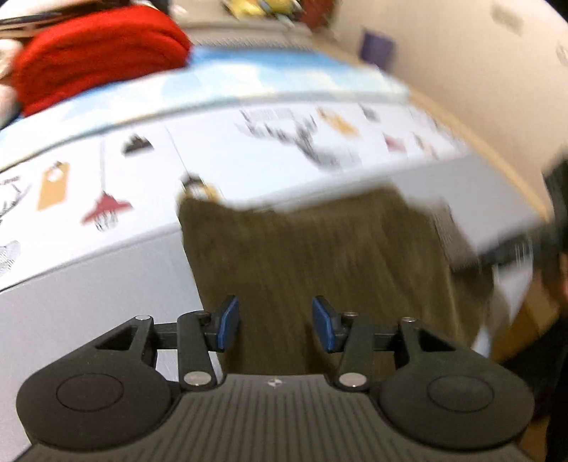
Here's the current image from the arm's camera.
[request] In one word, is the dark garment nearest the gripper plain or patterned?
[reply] Plain
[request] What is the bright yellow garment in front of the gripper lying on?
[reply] It's dark olive-brown, not yellow; it's on a bed.
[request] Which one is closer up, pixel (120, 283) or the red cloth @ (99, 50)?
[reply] Pixel (120, 283).
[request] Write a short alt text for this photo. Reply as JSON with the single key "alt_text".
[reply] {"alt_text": "A wrist-camera view of a dark gripper over a rumpled olive-brown garment on a bed"}
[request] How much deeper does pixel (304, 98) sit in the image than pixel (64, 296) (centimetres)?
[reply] Roughly 45.5 cm.
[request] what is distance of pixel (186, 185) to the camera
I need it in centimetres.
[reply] Roughly 37.1 cm.
